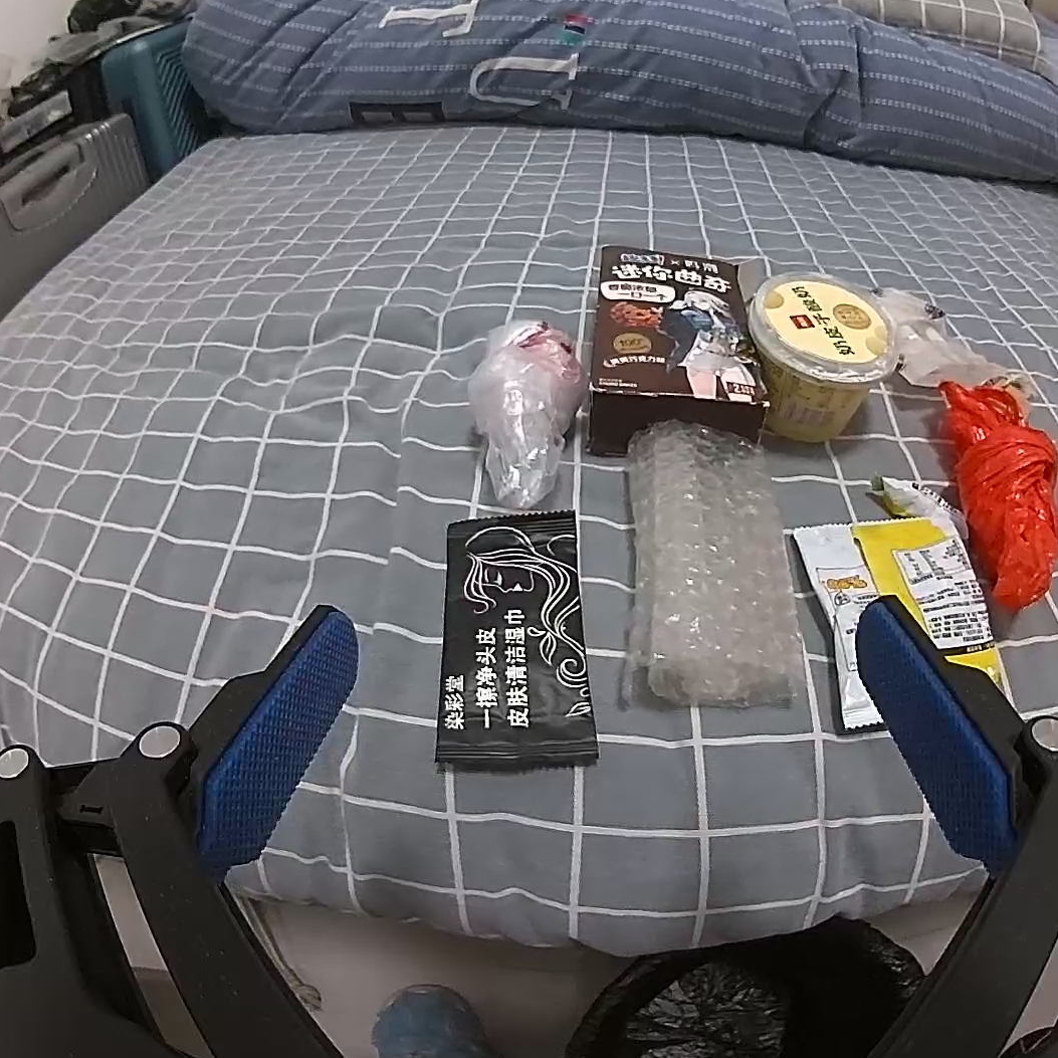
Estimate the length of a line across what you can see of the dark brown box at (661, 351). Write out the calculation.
True size ≈ 8.9 cm
Endpoints: (591, 349), (755, 355)
Apparent size = √((755 - 591)² + (355 - 349)²) = 164 px
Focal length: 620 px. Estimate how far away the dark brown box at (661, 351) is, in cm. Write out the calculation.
Depth = focal length · true size / apparent size = 620 · 8.9 / 164 = 33.6 cm
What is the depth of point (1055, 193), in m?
0.822
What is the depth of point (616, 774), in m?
0.210
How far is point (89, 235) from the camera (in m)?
0.635
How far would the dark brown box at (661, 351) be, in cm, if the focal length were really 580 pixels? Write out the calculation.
Depth = focal length · true size / apparent size = 580 · 8.9 / 164 = 31.5 cm
